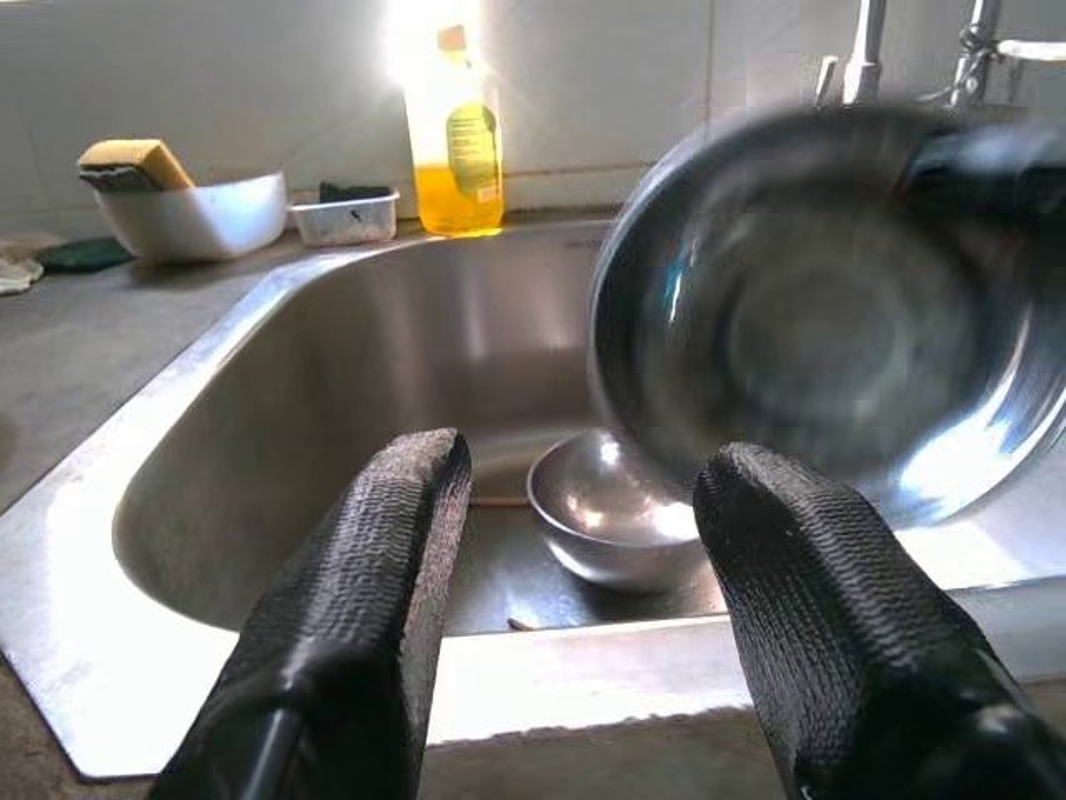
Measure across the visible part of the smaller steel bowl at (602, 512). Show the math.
True size ≈ 12.9 cm
Endpoints: (536, 463), (689, 576)
Size in pixels = √((689 − 536)² + (576 − 463)²) = 190 px
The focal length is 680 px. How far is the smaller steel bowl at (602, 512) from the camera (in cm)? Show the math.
Distance = focal length × true size ÷ size in pixels = 680 × 12.9 ÷ 190 = 46.2 cm
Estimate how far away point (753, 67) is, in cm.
57.6
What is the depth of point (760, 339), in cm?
23.3
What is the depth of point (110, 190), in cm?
46.7
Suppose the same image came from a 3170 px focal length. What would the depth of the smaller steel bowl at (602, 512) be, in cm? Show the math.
Distance = focal length × true size ÷ size in pixels = 3170 × 12.9 ÷ 190 = 215.2 cm
